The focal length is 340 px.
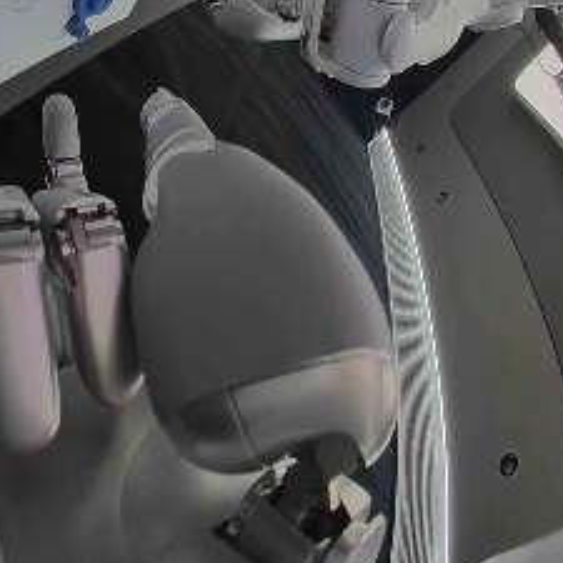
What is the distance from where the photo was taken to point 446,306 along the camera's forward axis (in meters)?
1.779

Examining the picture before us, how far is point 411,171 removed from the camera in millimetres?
2510

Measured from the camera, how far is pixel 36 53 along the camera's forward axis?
22.1 cm

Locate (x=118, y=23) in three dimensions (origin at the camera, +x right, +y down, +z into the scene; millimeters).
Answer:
(-218, -291, 373)

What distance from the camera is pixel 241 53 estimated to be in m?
1.616

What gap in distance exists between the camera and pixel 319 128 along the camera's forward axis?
88.81 inches

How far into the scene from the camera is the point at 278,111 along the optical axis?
1.835 metres

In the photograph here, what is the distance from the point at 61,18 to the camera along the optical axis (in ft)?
0.719

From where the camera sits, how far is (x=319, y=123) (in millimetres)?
2280

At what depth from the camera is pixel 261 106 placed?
167.7 cm
